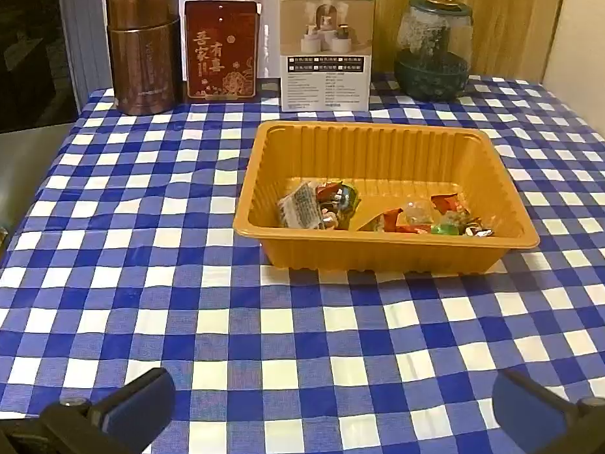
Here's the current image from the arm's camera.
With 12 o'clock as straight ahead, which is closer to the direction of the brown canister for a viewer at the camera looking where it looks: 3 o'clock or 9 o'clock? 9 o'clock
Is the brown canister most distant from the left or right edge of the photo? right
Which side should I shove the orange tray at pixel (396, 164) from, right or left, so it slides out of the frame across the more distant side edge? right
